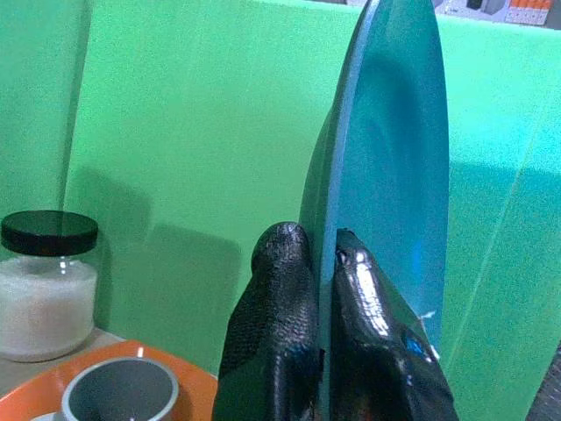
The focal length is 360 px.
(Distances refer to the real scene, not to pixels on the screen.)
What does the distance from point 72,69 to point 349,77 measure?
484 millimetres

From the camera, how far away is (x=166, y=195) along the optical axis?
0.44 m

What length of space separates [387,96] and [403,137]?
32 mm

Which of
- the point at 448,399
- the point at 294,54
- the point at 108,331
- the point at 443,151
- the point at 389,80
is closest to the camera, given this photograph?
the point at 448,399

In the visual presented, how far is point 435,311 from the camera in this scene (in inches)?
8.72

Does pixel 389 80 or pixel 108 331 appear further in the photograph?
pixel 108 331

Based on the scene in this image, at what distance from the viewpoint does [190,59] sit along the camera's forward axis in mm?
415

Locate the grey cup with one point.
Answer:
(119, 400)

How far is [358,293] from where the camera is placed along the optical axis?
6.7 centimetres

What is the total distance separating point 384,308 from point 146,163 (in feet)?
1.40

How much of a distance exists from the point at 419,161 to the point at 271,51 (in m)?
0.26

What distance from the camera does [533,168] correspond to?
1.142ft

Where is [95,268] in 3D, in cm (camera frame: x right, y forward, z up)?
(-24.4, 46.2, -7.6)

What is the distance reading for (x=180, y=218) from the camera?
1.448ft

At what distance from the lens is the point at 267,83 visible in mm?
401

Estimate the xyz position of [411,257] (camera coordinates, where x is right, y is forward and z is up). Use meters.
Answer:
(0.079, 0.219, -0.029)

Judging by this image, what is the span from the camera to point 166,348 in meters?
0.48

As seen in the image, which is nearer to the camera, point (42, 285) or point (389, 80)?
point (389, 80)

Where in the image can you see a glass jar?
(49, 284)
